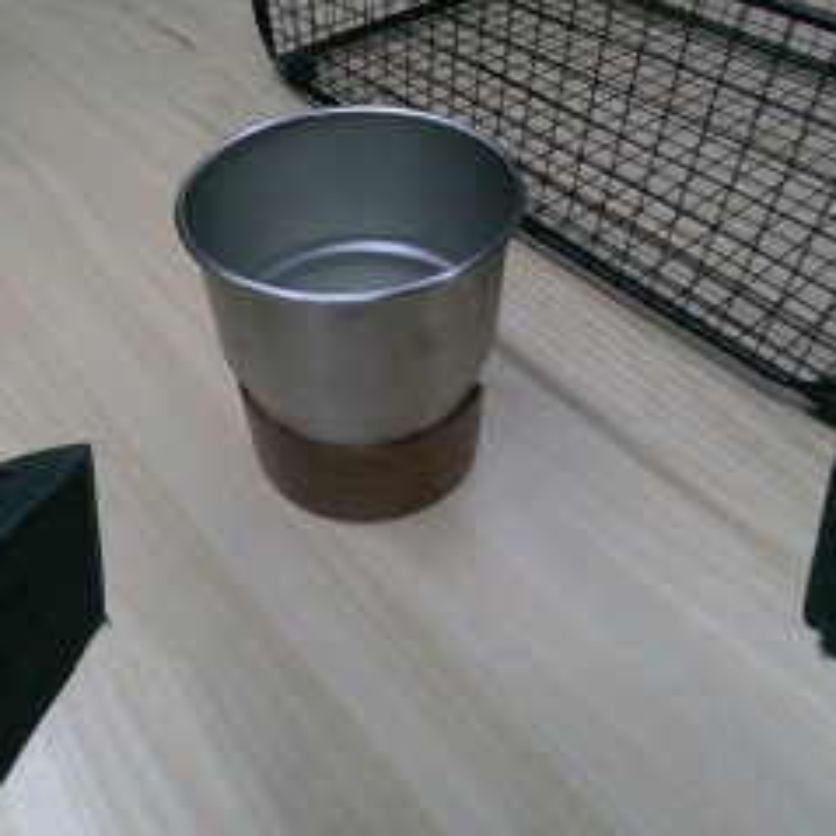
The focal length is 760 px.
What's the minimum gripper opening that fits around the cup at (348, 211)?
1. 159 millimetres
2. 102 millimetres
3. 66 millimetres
3
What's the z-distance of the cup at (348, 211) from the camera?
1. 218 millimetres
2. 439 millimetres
1
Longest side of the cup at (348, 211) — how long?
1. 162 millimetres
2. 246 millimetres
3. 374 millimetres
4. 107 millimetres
4
